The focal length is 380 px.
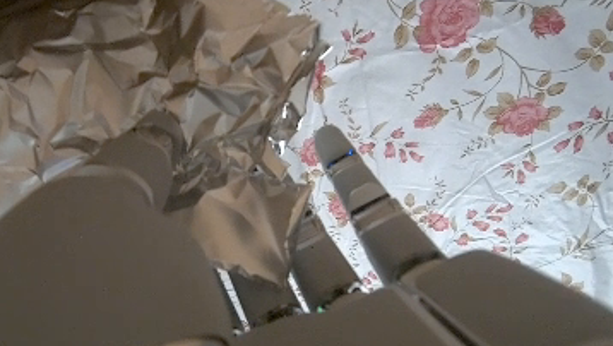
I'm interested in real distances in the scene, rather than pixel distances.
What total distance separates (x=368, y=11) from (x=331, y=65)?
0.084 m

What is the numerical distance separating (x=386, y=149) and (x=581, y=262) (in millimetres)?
393

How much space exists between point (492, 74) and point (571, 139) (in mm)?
157

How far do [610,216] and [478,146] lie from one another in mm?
241

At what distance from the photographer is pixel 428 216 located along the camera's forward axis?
75.0 centimetres

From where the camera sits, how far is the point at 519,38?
625 millimetres

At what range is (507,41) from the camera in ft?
2.059

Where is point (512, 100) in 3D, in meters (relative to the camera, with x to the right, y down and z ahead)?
(0.292, -0.093, 0.660)

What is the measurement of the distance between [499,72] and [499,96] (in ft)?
0.110

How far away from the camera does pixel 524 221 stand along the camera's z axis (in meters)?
0.746

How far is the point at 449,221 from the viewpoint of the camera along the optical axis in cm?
75.3

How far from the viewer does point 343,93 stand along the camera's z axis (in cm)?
66.0

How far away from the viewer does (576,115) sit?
667 mm

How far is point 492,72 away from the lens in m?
0.644

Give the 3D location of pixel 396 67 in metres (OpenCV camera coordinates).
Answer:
(0.126, -0.142, 0.642)

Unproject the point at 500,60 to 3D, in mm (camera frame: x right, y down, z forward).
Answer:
(264, -141, 637)

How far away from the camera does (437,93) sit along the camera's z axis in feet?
2.160
